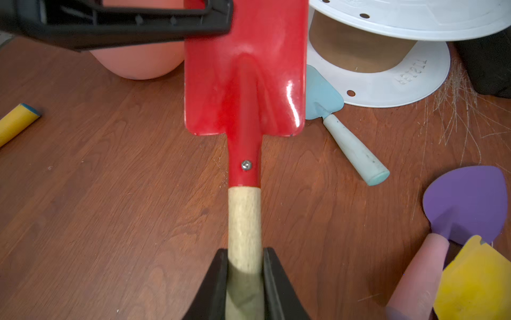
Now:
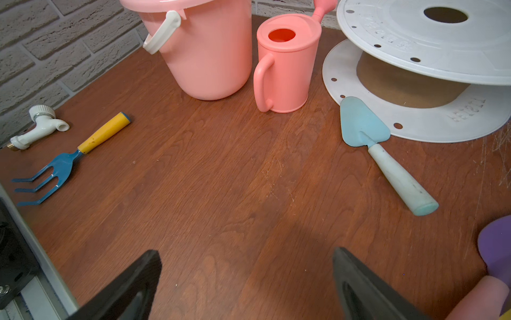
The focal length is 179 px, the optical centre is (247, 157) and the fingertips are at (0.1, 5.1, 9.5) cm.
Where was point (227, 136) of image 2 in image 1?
[169, 121]
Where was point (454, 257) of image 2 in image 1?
[404, 220]
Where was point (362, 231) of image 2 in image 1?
[320, 210]
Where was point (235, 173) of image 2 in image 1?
[182, 165]
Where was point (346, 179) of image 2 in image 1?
[302, 156]
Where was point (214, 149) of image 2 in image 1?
[154, 139]
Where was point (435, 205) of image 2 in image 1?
[386, 173]
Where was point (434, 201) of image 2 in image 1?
[385, 170]
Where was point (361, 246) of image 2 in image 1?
[320, 225]
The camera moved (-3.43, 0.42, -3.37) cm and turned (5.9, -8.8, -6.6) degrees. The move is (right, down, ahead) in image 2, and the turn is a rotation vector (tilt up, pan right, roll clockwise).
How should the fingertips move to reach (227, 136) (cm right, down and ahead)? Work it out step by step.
Match in image 1: (169, 121)
Lens distortion: small
Corrected for the turn = (169, 121) rotated by (-5.9, 8.8, 6.6) degrees = (204, 135)
Disparity in x = 204 - 227 = -23 px
Pixels from centre = 204 - 247 = -43 px
Depth = (focal length * move right - pixels from centre * move ahead) / disparity = (179 * (-3.43) - (-43) * (-3.37)) / (-23) = (-613.97 - 144.91) / (-23) = -758.88 / (-23) = 33.0 cm
Right of the camera ~ -3.8 cm
Down from the camera ~ -3.7 cm
Offset = (right, down, depth) - fingertips = (-3.8, -3.7, 33.0) - (0.1, 5.1, 9.5) = (-3.9, -8.8, 23.5) cm
Would closing now pinch that exact spot? no
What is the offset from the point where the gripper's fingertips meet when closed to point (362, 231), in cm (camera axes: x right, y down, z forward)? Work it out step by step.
Match in image 1: (320, 210)
Lens distortion: small
Corrected for the turn = (320, 210) rotated by (-5.9, 8.8, 6.6) degrees = (350, 247)
Disparity in y = 247 - 231 = 16 px
Pixels from centre = 247 - 157 = 90 px
Depth = (focal length * move down - pixels from centre * move ahead) / disparity = (179 * 0.42 - 90 * (-3.37)) / 16 = (75.18 - (-303.3)) / 16 = 378.48 / 16 = 23.7 cm
Right of the camera ~ 15.3 cm
Down from the camera ~ 9.1 cm
Offset = (right, down, depth) - fingertips = (15.3, 9.1, 23.7) - (0.1, 5.1, 9.5) = (15.2, 4.0, 14.2) cm
Would closing now pinch that exact spot? no
